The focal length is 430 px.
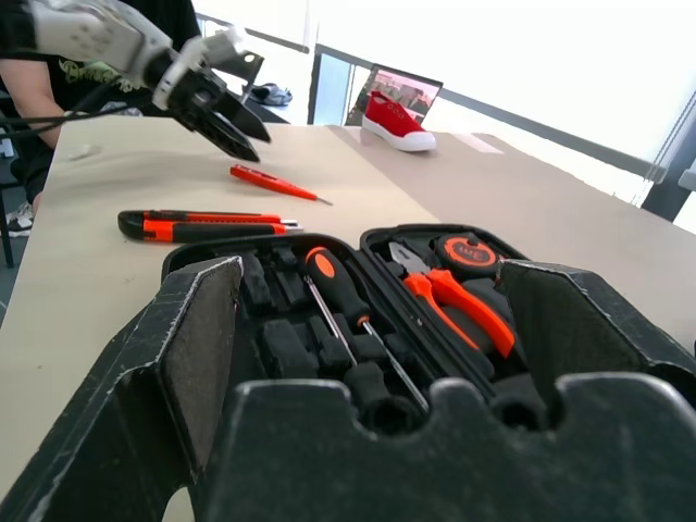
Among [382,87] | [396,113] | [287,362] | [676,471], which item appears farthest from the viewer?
[382,87]

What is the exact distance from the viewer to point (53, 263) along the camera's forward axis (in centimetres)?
31.0

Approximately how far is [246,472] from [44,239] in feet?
1.217

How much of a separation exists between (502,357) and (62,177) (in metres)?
0.433

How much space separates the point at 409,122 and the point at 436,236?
0.372 metres

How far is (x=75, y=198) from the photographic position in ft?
1.293

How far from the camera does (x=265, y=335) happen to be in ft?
0.812

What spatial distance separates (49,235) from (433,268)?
0.308m

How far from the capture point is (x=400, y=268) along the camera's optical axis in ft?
1.091

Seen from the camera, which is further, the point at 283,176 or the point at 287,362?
the point at 283,176

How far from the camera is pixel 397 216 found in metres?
0.476

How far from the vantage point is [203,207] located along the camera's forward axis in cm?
41.7

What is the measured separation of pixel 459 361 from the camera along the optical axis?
0.245m

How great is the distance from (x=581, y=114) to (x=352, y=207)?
0.674 meters

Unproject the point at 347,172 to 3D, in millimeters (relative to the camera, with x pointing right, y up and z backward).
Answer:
(3, 110, -574)

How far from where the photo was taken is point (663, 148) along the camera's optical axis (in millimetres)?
776

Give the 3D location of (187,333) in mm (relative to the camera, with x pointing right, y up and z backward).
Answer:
(-24, -12, -66)

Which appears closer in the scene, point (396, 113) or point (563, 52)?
point (396, 113)

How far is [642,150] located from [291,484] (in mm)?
973

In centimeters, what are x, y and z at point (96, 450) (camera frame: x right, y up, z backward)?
(-3.1, -2.5, -5.3)

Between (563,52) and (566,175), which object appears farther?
(563,52)

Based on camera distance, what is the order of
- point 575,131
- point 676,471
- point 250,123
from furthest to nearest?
point 575,131 > point 250,123 > point 676,471

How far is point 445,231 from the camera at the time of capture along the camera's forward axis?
1.326 ft
